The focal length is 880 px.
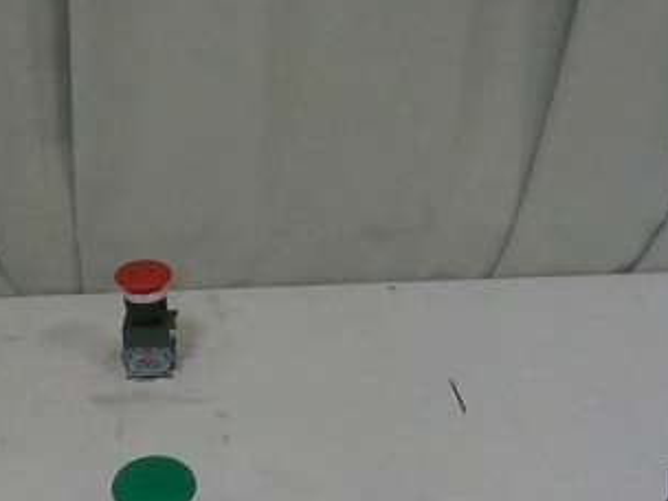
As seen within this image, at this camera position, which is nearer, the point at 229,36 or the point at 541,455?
the point at 541,455

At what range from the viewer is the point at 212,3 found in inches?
23.01

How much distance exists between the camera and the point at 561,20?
639 millimetres

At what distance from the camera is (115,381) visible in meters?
0.584

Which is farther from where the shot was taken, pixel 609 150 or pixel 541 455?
pixel 609 150

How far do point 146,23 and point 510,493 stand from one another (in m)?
0.374

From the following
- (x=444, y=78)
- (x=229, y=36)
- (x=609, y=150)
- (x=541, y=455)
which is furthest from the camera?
(x=609, y=150)

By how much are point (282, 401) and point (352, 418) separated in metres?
0.049

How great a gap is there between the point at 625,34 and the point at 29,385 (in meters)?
0.471

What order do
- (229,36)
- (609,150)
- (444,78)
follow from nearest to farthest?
(229,36) < (444,78) < (609,150)

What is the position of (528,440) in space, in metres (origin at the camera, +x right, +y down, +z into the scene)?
(0.119, 0.119, 0.555)

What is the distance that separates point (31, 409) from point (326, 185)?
27.1cm

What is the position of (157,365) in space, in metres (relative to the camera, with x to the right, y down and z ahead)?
(-0.120, 0.078, 0.583)

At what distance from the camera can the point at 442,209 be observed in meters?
0.699

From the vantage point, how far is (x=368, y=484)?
50.7 centimetres

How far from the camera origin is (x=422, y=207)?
2.278ft

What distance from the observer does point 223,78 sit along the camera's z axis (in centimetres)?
61.1

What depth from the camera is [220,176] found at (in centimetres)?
65.0

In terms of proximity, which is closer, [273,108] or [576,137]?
[273,108]

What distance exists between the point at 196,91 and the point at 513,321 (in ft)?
0.960

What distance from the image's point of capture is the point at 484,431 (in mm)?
559

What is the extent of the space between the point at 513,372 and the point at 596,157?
0.588 ft

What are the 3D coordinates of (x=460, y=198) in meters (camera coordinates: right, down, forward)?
(0.094, -0.038, 0.697)
